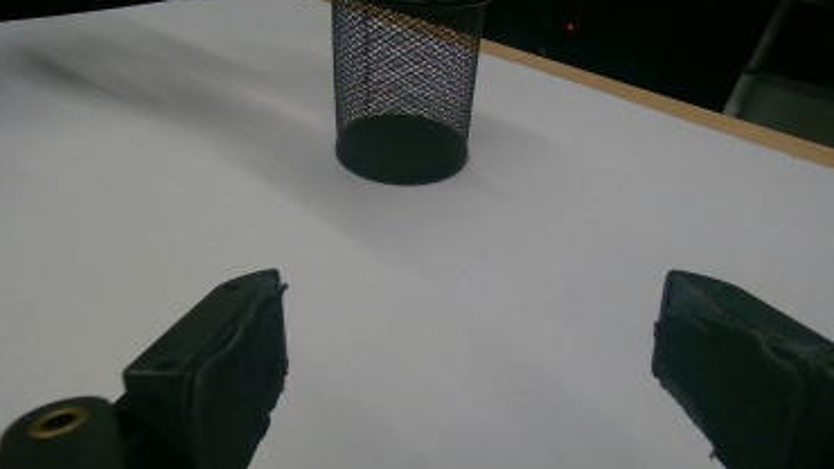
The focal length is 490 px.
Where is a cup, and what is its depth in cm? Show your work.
Pixel: (404, 84)
Endpoints: (334, 89), (474, 89)
Apparent size = 474 - 334 = 140 px
Actual size ≈ 7.7 cm
Distance from the camera = focal length × actual size / apparent size = 490 × 7.7 / 140 = 26.9 cm
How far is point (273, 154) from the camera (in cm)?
30.0
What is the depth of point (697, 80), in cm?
148.0
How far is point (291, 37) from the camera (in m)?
0.472
